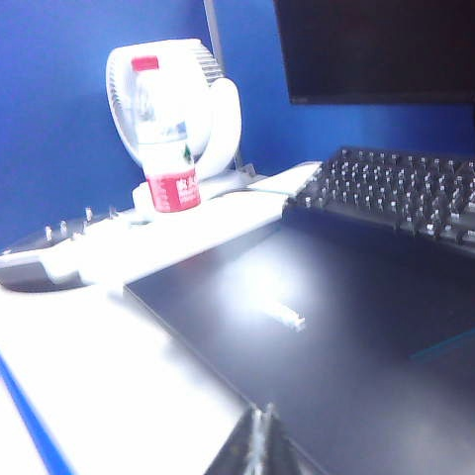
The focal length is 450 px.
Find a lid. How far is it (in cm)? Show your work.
Position in the image: (142, 63)
Endpoints: (131, 65), (158, 61)
Size in the image = sqrt((158 - 131)**2 + (65 - 61)**2) = 27 px
True size ~ 3.1 cm
Distance = focal length * true size / size in the image = 450 * 3.1 / 27 = 51.7 cm
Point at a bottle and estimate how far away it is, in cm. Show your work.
Position in the image: (156, 113)
Endpoints: (146, 56), (176, 209)
Size in the image = sqrt((176 - 146)**2 + (209 - 56)**2) = 156 px
True size ~ 18.6 cm
Distance = focal length * true size / size in the image = 450 * 18.6 / 156 = 53.7 cm
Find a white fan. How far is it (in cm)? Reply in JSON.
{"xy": [208, 96], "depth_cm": 75.1}
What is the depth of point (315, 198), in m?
0.595
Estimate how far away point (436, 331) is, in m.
0.308
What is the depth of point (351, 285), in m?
0.375
